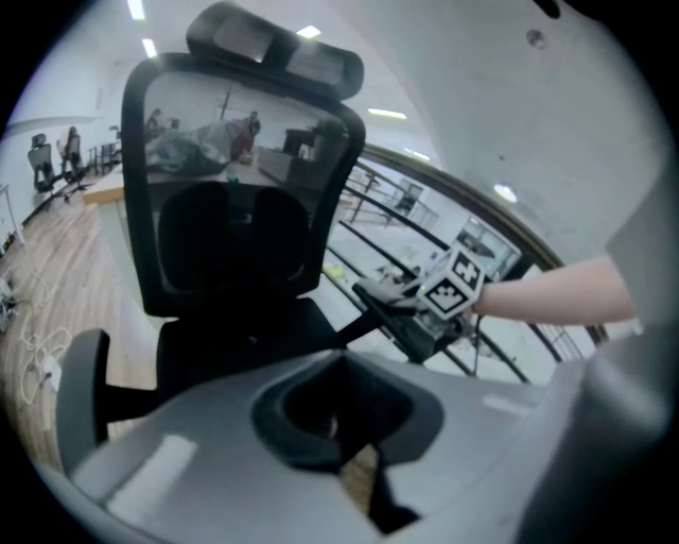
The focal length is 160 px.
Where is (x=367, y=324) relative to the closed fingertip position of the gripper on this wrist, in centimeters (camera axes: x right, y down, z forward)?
(6.4, 8.5, 29.3)

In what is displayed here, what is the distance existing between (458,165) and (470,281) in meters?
4.882

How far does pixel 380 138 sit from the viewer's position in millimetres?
3796

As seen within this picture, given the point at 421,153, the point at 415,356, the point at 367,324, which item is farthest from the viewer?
the point at 421,153

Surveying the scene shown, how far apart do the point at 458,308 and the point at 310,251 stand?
1.167 ft

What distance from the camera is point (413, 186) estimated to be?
4083 mm

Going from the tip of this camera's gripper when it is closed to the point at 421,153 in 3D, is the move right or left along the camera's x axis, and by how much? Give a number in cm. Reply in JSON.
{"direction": "right", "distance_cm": 215.2}

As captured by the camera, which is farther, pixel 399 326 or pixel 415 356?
pixel 399 326

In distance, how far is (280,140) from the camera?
0.253m

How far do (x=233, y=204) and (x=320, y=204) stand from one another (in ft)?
0.659

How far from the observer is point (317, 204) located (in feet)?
1.230

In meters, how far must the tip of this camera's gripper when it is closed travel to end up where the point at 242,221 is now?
0.308

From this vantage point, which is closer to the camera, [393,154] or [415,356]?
[415,356]

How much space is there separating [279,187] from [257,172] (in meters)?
0.055

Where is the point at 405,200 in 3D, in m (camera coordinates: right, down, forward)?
(1.682, -1.838, 3.719)

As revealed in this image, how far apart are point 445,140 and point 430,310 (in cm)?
376.3

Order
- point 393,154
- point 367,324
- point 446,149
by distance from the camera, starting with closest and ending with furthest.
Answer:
1. point 367,324
2. point 393,154
3. point 446,149

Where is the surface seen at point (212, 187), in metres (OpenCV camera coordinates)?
(-0.227, -0.151, 0.220)

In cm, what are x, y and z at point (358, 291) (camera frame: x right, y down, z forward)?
(4.4, 4.9, 38.7)

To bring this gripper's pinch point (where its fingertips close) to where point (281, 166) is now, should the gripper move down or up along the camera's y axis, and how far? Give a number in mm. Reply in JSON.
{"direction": "up", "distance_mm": 270}

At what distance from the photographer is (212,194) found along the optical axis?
0.739 ft

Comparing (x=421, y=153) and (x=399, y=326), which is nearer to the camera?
(x=399, y=326)

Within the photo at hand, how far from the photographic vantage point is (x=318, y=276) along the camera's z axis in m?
0.485

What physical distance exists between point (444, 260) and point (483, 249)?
554.5 cm

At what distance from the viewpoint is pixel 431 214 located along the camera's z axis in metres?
4.448

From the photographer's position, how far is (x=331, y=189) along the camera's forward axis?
37.6cm

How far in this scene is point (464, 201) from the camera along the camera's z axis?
43.7cm
